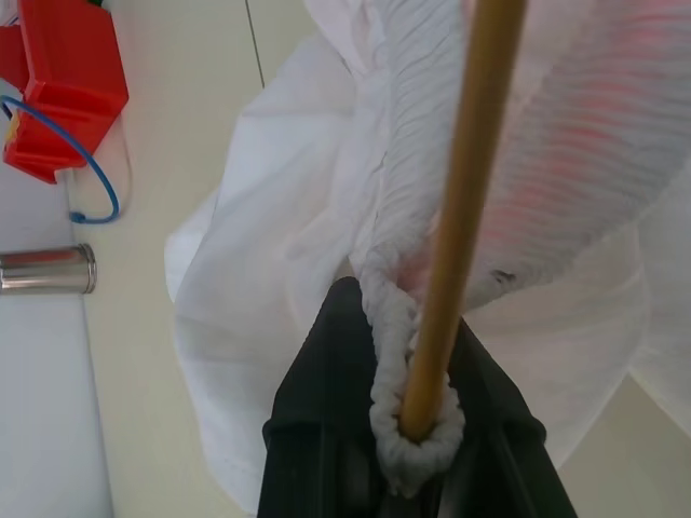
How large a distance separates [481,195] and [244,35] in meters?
0.271

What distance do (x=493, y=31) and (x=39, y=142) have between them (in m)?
0.492

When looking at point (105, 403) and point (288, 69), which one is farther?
point (105, 403)

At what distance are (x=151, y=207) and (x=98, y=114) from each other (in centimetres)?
11.2

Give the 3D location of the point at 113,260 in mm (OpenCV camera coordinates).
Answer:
(-251, 0, 461)

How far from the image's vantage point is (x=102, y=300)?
19.45 inches

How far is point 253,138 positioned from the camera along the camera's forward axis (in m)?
0.190

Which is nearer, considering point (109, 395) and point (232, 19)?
point (232, 19)

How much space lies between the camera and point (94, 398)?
52.2 cm

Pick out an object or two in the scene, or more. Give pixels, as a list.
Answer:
- yellow-orange wire hanger (464, 206)

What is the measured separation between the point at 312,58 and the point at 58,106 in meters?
0.306

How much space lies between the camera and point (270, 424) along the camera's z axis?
2.30 inches

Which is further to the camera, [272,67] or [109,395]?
[109,395]

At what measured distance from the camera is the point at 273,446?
0.056 meters

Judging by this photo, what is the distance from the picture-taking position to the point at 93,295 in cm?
51.2

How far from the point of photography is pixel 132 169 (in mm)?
413

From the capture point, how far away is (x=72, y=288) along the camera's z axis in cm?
49.4

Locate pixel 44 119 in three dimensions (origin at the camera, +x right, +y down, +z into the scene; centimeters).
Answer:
(-25.3, -12.0, 35.5)
